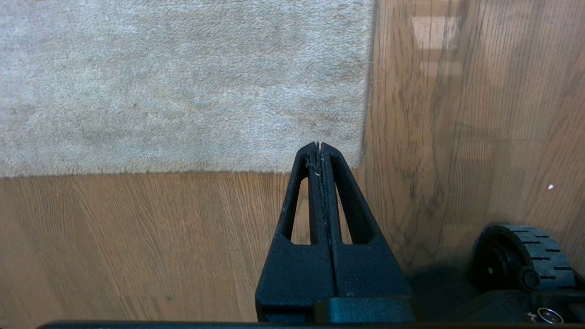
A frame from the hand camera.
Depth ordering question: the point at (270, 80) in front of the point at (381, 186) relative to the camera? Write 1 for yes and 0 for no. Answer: 1
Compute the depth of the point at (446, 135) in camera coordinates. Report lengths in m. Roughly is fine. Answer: 0.45
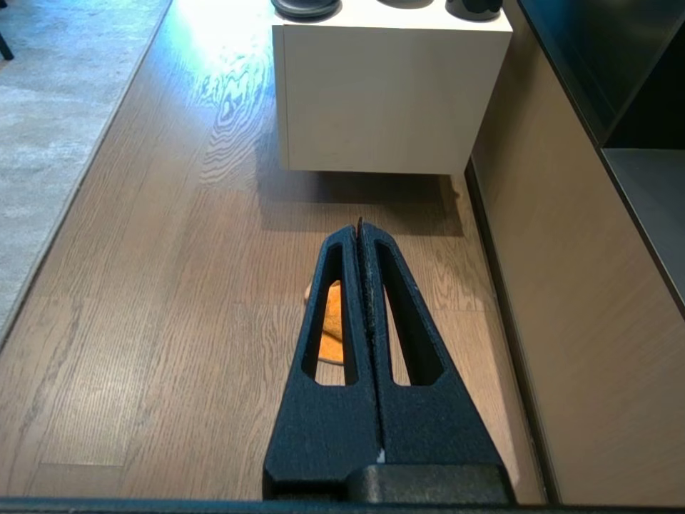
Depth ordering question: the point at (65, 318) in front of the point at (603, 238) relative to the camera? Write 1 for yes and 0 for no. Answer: 0
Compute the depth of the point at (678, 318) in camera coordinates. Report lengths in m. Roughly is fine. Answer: 0.46
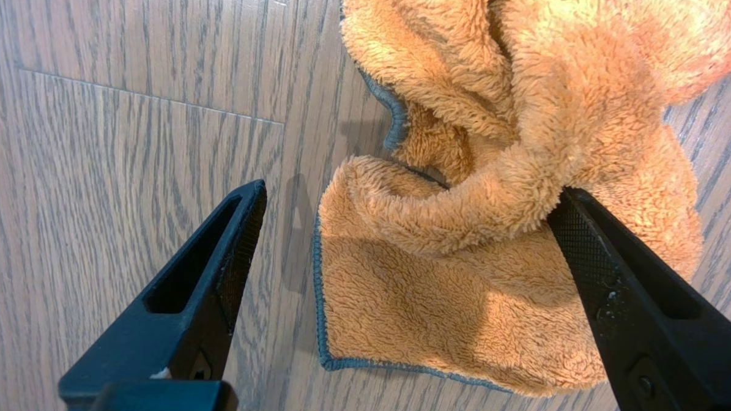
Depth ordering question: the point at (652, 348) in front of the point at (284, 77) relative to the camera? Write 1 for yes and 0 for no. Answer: 1
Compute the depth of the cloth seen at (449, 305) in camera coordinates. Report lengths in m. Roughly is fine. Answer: 0.15
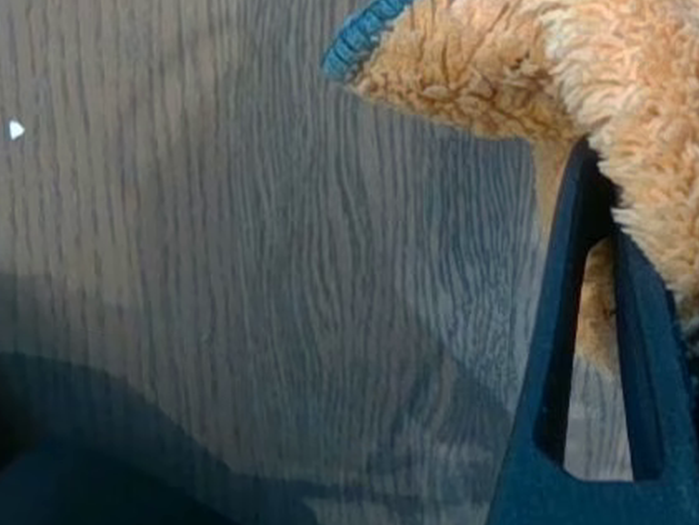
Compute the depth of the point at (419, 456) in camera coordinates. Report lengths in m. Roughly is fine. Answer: 0.54
